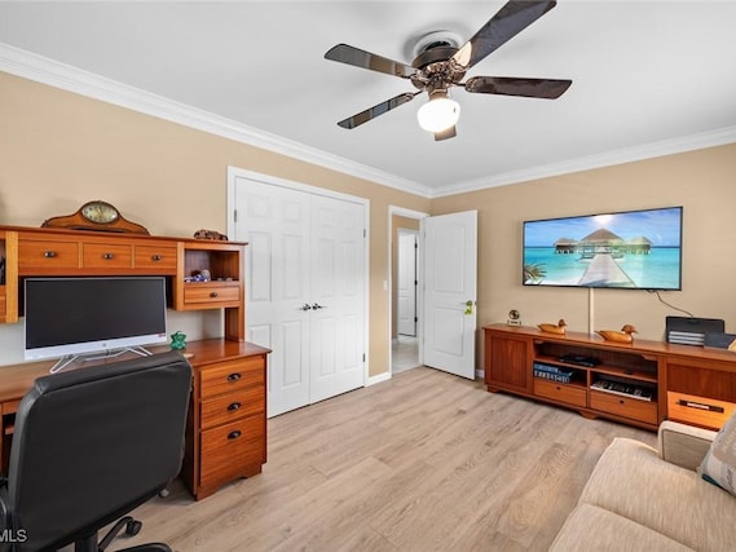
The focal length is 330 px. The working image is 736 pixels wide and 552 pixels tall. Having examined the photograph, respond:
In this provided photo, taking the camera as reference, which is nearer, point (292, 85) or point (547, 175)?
point (292, 85)

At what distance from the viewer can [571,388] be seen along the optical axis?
10.5 ft

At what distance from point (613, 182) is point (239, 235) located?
359cm

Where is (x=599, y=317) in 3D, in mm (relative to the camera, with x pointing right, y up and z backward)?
(2307, -413, -3449)

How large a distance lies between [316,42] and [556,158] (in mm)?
2841

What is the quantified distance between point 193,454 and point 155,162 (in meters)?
1.93

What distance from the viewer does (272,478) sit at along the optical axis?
2.08 metres

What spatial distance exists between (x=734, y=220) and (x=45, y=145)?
4979 mm

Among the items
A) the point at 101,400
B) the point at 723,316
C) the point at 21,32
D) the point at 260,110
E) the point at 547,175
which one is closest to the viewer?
the point at 101,400

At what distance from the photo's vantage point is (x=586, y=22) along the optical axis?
1630 millimetres

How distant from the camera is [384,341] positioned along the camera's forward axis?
4106 mm

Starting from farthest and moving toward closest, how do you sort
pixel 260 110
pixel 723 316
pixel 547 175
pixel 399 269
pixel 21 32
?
pixel 399 269
pixel 547 175
pixel 723 316
pixel 260 110
pixel 21 32

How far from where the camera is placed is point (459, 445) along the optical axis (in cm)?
256

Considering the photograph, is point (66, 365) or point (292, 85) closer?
point (66, 365)

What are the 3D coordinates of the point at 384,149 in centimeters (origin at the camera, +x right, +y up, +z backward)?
(15, 122, -320)

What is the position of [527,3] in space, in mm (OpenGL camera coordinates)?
(520, 901, -1122)

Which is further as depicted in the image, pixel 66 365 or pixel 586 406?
pixel 586 406

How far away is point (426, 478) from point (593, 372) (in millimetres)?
2123

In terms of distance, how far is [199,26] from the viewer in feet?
5.23

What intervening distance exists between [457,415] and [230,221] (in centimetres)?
263

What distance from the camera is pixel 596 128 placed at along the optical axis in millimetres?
2819

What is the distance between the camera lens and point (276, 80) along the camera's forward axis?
2056mm

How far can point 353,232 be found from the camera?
3662mm
